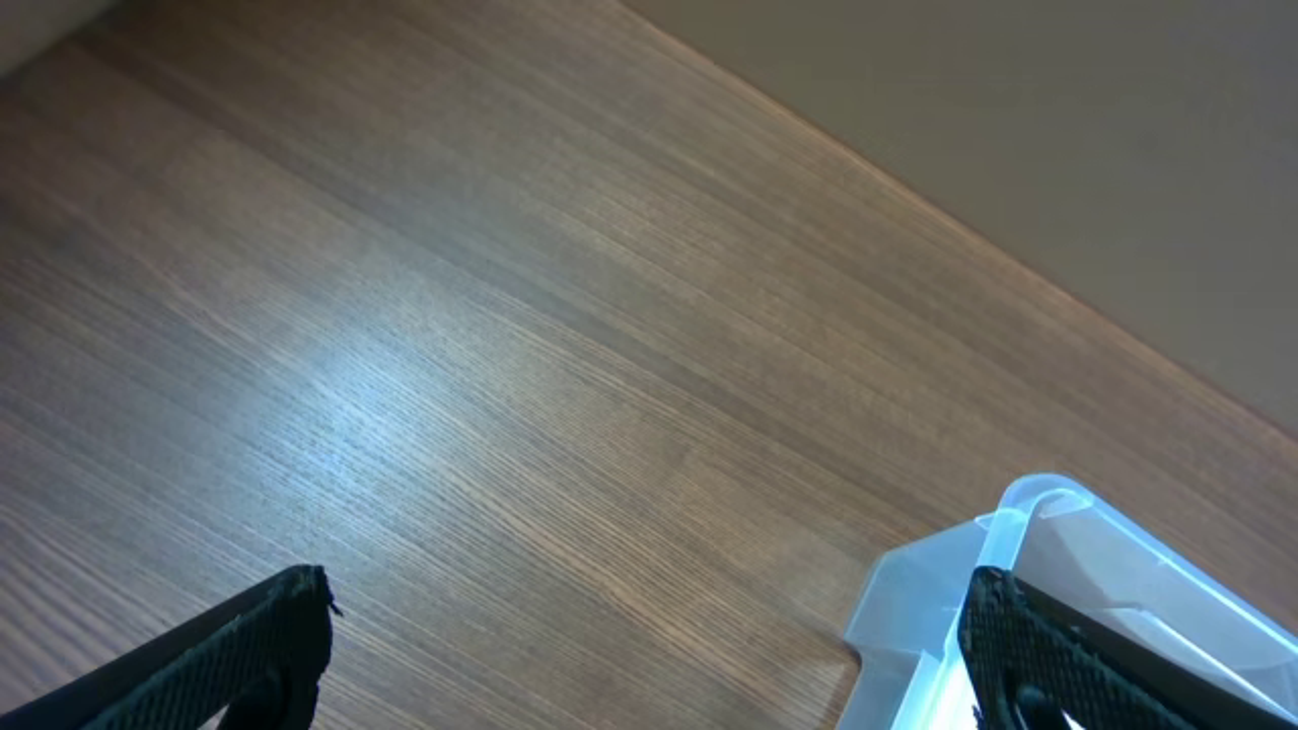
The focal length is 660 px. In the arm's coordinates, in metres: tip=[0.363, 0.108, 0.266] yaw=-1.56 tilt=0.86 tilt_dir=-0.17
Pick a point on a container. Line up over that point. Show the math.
Container: pixel (1051, 536)
Where the gripper would land: (542, 621)
Gap right in the image ≈ 0.228 m
Gap up in the image ≈ 0.039 m
Image right, in the arm's axes = (cos(yaw), sin(yaw)) = (cos(-1.56), sin(-1.56)) = (0.011, -1.000)
Image up, in the arm's axes = (-sin(yaw), cos(yaw)) = (1.000, 0.011)
Move = gap right · image right + gap up · image up = 0.228 · (0.011, -1.000) + 0.039 · (1.000, 0.011) = (0.042, -0.228) m
Target = tip + move = (0.363, 0.108) + (0.042, -0.228) = (0.405, -0.120) m
Length of the move = √(0.042² + (-0.228)²) = 0.232 m
Already lined up (within 0.02 m)? 0.232 ≥ 0.02, so no
